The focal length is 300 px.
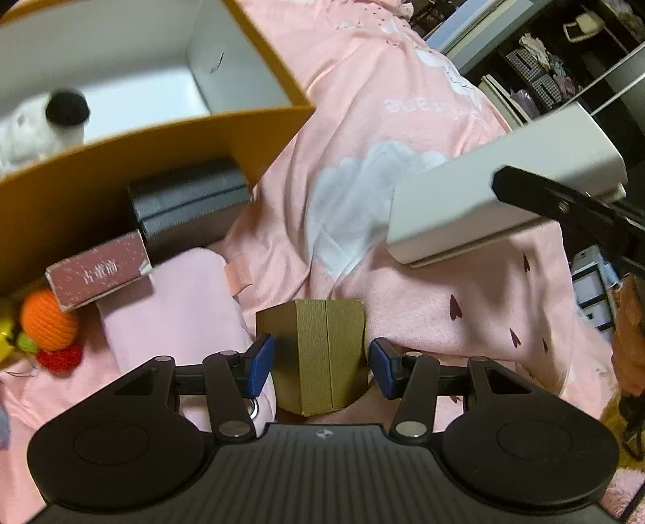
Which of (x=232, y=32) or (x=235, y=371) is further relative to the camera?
(x=232, y=32)

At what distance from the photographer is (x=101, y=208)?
0.126 m

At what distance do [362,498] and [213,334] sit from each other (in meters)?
0.112

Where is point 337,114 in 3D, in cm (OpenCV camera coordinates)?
(1.1, -12.9, 22.9)

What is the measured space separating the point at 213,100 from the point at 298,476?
0.948ft

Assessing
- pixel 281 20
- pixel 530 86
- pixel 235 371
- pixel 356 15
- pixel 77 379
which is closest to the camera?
pixel 235 371

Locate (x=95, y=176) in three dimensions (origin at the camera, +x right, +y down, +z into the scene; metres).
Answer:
(-0.104, -0.042, 0.103)

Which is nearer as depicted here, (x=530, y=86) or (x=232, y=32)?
(x=232, y=32)

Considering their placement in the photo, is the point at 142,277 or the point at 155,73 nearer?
the point at 142,277

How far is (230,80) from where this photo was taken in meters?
0.212

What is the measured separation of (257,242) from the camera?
0.226 m

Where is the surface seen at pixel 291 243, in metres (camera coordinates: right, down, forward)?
(-0.025, -0.019, 0.231)

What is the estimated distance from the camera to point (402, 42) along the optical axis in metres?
0.301

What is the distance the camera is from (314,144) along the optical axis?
23.0 cm

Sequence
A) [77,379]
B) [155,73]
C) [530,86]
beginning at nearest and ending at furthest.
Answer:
[77,379]
[155,73]
[530,86]

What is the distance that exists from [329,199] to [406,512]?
0.211m

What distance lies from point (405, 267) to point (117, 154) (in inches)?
6.96

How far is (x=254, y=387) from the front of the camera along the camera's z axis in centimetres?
10.0

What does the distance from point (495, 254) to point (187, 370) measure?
0.679 feet

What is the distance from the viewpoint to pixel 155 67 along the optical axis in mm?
220

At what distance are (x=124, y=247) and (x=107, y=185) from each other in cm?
3.5

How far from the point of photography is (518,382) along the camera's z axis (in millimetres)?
72

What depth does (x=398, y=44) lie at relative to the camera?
0.295 meters
